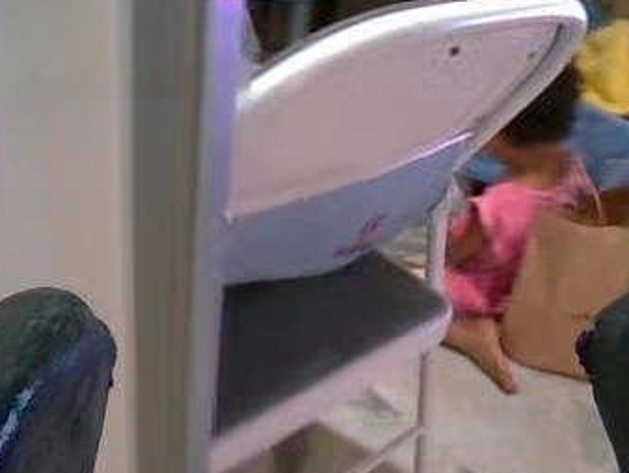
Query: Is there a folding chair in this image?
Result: Yes
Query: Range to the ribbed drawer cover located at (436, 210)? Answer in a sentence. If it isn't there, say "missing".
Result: missing
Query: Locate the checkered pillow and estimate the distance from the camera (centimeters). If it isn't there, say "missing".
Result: missing
